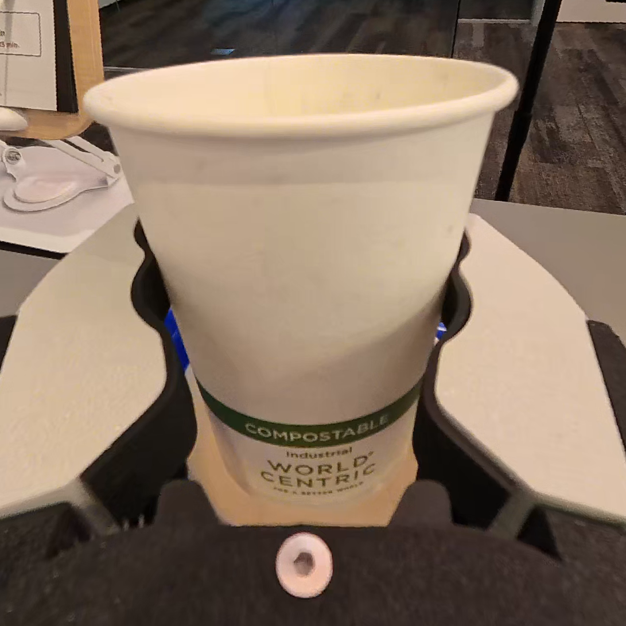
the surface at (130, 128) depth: 69 millimeters
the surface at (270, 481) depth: 131 millimeters
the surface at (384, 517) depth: 143 millimeters
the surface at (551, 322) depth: 88 millimeters
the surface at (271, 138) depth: 63 millimeters
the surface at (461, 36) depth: 3017 millimeters
